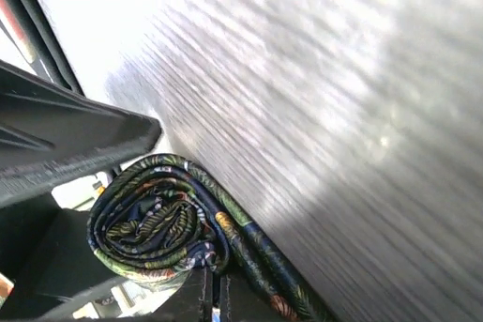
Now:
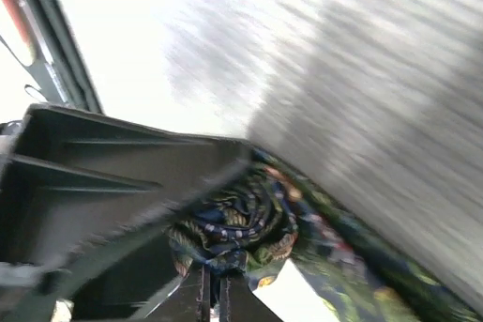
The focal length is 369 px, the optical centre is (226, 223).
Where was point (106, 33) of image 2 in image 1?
[68, 23]
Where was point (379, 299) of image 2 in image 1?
out of view
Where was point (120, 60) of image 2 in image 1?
[84, 52]
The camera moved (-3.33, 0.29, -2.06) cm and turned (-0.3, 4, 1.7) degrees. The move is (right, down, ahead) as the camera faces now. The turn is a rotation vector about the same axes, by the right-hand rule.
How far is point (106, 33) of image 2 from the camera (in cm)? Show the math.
Match in image 1: (68, 23)
Lens distortion: small
Corrected for the turn = (68, 23) rotated by (0.3, -4, -1.7) degrees = (30, 19)
Disparity in x = 30 - 106 = -76 px
Pixels from centre = 30 - 226 = -196 px
Depth = (focal length * move right - pixels from centre * move ahead) / disparity = (369 * (-3.33) - (-196) * (-2.06)) / (-76) = (-1228.77 - 403.76) / (-76) = -1632.53 / (-76) = 21.5 cm
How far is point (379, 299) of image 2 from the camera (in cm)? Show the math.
Match in image 1: out of view, so can't triangulate
Depth by eye ≈ 11.9 cm
